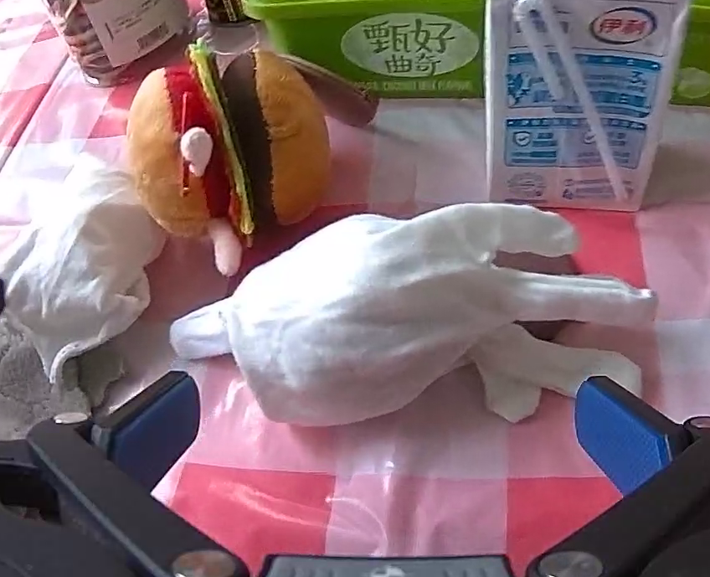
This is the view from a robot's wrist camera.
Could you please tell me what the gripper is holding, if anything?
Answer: Nothing, it's empty
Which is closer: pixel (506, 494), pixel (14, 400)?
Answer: pixel (506, 494)
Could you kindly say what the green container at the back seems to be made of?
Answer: Plastic
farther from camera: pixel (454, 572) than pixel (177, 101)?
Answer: No
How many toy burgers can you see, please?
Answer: Just one
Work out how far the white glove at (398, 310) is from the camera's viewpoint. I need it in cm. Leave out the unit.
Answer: 16.8
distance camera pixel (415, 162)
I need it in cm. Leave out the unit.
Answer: 26.1
